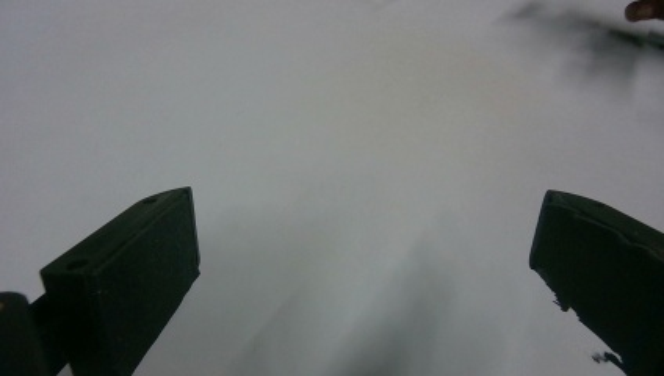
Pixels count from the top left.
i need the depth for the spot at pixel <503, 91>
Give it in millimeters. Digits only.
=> 258
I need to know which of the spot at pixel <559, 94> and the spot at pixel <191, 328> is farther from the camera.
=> spot at pixel <559, 94>
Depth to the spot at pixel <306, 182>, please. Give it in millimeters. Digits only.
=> 176
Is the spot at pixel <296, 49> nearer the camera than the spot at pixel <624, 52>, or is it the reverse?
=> spot at pixel <296, 49>
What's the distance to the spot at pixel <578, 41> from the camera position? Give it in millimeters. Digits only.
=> 335
